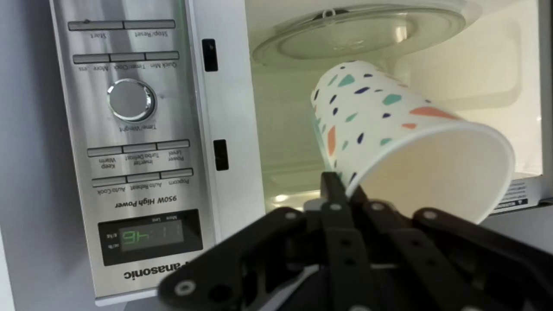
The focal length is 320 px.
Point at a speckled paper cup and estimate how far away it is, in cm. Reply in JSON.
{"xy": [376, 109], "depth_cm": 16.6}
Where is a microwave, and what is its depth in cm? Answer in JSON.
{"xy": [233, 108], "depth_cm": 27.0}
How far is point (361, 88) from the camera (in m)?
0.189
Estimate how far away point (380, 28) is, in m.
0.384
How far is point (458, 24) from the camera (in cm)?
38.8
